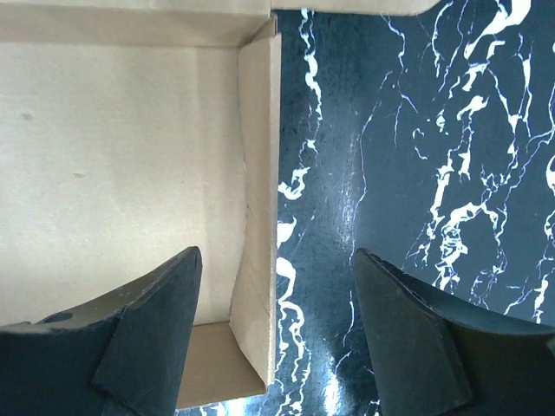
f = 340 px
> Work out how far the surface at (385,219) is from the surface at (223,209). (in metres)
0.113
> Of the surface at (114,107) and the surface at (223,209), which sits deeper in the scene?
surface at (223,209)
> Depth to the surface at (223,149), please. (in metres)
0.198
